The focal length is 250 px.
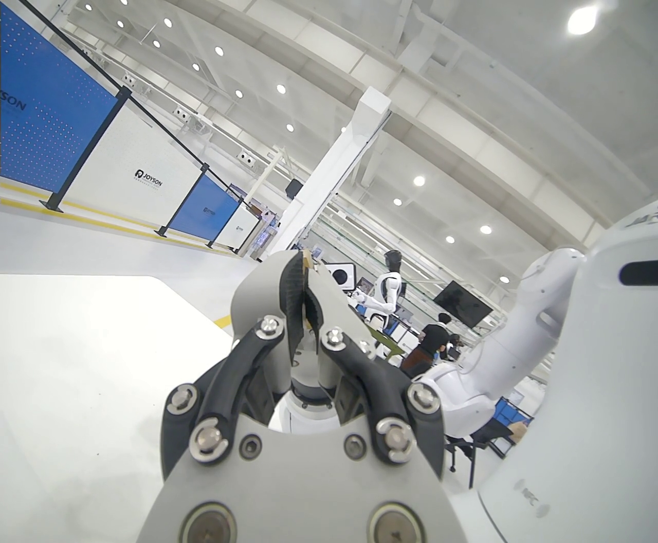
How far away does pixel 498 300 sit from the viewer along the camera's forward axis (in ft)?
19.26

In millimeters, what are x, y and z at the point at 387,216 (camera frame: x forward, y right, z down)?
(6019, 1872, -1424)

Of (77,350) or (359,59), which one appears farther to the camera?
(359,59)

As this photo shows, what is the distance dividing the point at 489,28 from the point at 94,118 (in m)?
3.78

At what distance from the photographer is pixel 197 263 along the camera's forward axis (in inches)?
130.29

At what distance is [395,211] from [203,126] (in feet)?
16.75

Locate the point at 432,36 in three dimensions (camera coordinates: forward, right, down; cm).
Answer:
(266.5, 141.7, -278.3)

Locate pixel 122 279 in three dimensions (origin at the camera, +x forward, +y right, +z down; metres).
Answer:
(0.567, -0.448, 0.013)

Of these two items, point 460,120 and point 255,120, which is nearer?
point 460,120

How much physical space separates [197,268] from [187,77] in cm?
554.4

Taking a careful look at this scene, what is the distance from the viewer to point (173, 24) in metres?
4.66

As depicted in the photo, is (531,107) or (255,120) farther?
(255,120)

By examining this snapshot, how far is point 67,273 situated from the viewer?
1.37m

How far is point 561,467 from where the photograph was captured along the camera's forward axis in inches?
7.02

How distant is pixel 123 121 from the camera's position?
6.410 feet

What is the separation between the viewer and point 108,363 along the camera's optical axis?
354 millimetres

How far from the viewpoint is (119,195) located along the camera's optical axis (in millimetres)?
2388

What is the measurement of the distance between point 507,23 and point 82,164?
413.6 centimetres

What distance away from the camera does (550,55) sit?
2106 millimetres

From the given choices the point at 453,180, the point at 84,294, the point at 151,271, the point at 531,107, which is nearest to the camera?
the point at 84,294

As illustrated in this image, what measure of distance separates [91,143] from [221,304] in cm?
179.9

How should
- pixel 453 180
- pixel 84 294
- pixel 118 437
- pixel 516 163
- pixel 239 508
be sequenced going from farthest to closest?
pixel 453 180
pixel 516 163
pixel 84 294
pixel 118 437
pixel 239 508

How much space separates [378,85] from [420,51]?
64.6 centimetres
